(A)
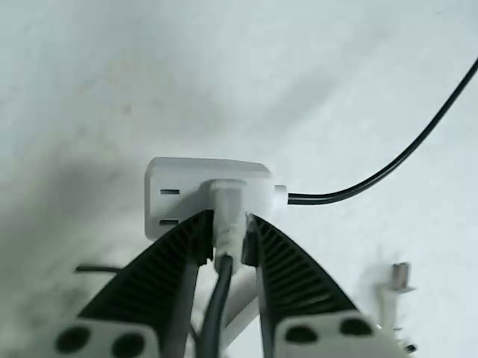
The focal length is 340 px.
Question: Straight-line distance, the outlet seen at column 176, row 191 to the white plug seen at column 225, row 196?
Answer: It's about 0.9 inches.

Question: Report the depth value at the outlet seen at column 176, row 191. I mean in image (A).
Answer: It's roughly 5.7 inches from the lens.

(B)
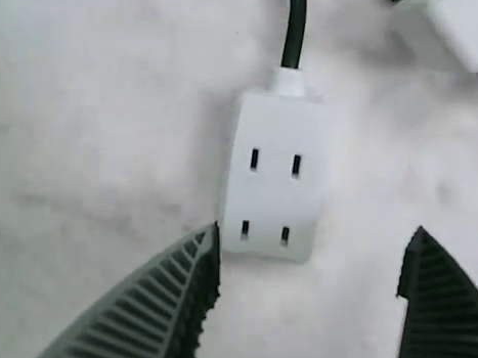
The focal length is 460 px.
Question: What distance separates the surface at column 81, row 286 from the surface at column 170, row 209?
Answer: Best guess: 1.9 inches.

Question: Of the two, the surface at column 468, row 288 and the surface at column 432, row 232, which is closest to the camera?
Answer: Pretty sure it's the surface at column 468, row 288.

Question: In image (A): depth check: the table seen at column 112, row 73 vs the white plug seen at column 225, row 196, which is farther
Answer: The table.

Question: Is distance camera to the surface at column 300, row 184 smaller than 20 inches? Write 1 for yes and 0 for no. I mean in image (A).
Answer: 1

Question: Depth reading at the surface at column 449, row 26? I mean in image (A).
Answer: Estimated at 9.6 inches.

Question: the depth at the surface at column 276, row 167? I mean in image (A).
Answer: 8.4 inches.

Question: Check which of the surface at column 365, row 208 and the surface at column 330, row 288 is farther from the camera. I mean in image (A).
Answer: The surface at column 365, row 208 is more distant.

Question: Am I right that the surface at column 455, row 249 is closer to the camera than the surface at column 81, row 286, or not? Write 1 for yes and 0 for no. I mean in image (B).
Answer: 1

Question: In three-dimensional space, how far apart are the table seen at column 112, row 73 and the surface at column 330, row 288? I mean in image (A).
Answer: The distance is about 6.9 inches.

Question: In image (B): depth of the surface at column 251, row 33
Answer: Its depth is about 5.5 inches.

